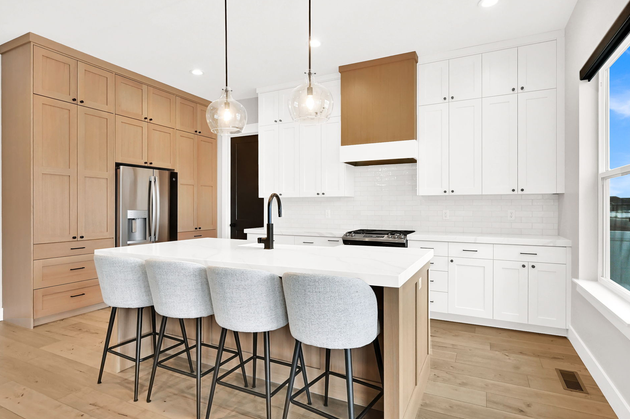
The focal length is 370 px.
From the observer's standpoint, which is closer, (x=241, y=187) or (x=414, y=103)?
(x=414, y=103)

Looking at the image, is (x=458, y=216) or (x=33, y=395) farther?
(x=458, y=216)

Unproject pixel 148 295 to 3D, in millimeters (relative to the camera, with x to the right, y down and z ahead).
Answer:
(-1040, 540, 2295)

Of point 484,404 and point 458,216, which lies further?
point 458,216

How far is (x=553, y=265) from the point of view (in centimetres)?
315

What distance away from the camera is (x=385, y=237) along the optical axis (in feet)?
12.1

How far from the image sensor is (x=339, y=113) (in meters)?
4.29

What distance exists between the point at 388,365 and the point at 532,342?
2.11 meters

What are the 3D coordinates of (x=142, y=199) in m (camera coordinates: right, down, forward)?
(-2.07, -0.12, 4.41)

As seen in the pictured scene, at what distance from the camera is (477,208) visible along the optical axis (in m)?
3.93

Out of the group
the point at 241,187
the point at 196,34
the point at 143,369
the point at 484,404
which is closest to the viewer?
the point at 484,404

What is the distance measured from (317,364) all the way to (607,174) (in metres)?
2.31

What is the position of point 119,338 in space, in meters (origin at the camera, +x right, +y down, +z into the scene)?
(-1.38, 0.91, 2.58)

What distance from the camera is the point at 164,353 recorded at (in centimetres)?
277

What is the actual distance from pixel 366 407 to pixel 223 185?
175 inches

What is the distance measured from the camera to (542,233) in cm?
364

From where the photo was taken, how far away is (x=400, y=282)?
60.9 inches

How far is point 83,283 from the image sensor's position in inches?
154

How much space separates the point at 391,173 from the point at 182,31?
8.61ft

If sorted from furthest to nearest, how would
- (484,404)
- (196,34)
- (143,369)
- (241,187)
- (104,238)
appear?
(241,187), (104,238), (196,34), (143,369), (484,404)

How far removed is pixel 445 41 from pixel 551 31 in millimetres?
913

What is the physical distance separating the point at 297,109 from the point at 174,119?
10.3 feet

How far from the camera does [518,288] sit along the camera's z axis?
3292 millimetres
